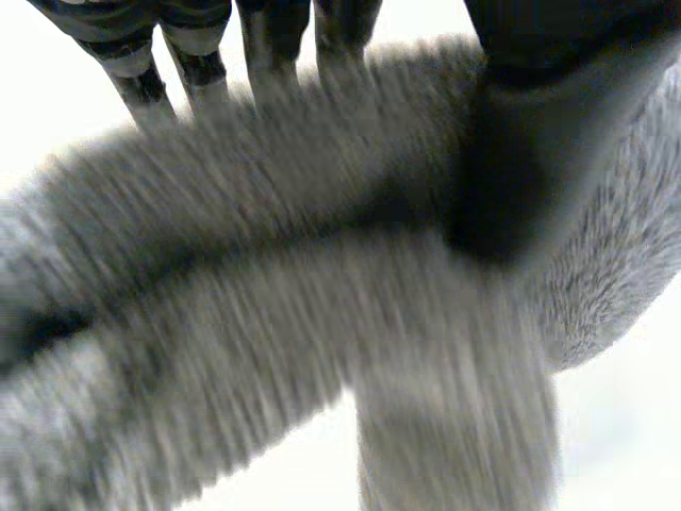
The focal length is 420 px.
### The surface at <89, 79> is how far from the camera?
60.7 cm.

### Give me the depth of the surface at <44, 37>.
58.9 cm.

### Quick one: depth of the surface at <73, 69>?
60.2 cm.

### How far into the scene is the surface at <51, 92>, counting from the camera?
59.4 cm.

